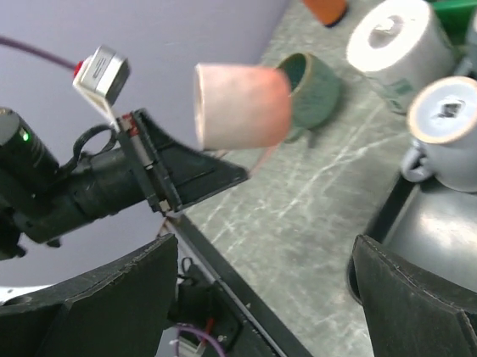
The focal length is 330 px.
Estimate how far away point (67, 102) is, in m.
0.607
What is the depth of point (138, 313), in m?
0.107
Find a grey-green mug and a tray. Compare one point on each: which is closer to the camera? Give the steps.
Grey-green mug: pixel (309, 80), depth: about 47.3 cm
Tray: pixel (457, 246), depth: about 34.0 cm
Depths: 34.0 < 47.3
Answer: tray
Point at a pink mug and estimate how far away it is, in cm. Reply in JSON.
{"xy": [241, 106], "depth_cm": 31.7}
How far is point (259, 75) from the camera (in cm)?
32.9
